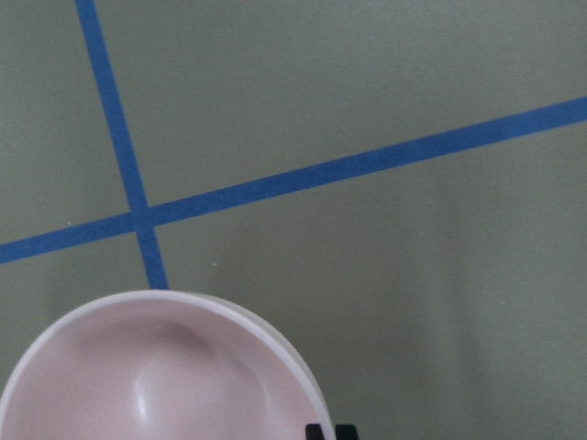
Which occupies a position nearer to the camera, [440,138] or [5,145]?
[440,138]

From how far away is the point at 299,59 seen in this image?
0.194 meters

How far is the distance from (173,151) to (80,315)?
85 millimetres

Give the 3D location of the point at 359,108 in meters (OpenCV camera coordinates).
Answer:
(0.030, -0.050, 0.191)

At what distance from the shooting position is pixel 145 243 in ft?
0.688

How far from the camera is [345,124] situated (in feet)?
0.632

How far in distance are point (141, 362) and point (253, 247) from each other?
7.1 centimetres

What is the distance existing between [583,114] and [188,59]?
0.177m

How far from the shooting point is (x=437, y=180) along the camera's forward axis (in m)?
0.188

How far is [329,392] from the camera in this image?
7.83 inches

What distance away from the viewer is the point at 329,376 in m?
0.199

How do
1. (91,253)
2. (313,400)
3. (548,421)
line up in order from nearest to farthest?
(313,400), (548,421), (91,253)

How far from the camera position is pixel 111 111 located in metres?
0.210

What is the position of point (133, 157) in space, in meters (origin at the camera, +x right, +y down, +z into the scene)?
(-0.079, -0.030, 0.209)

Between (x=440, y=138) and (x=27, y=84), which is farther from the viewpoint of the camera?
(x=27, y=84)

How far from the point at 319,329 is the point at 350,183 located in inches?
2.74

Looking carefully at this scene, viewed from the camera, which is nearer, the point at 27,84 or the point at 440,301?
the point at 440,301

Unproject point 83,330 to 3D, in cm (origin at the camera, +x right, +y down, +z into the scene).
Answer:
(-8.4, 4.5, 16.8)

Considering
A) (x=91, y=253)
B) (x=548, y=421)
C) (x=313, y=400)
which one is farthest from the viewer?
(x=91, y=253)

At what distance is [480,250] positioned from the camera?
0.612ft

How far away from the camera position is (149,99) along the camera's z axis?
8.11 inches

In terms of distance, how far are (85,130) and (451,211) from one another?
18.1 cm

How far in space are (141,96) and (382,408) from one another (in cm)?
18.8
